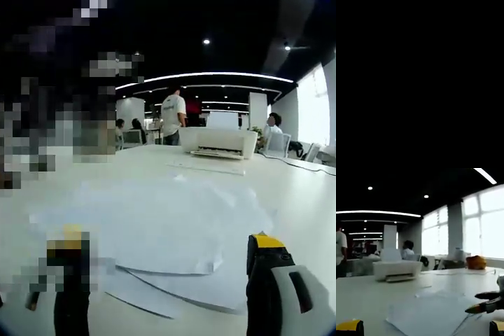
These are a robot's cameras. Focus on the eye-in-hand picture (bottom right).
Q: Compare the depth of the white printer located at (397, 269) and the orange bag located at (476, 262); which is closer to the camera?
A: white printer
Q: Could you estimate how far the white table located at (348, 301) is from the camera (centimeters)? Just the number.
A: 44
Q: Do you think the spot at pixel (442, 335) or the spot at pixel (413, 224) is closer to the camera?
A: spot at pixel (442, 335)
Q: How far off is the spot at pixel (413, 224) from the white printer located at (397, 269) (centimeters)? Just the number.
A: 518
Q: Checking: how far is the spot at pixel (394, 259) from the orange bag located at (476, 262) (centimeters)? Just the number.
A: 117
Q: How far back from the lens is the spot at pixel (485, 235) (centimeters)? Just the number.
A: 243
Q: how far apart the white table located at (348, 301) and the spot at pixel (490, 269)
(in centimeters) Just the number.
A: 186
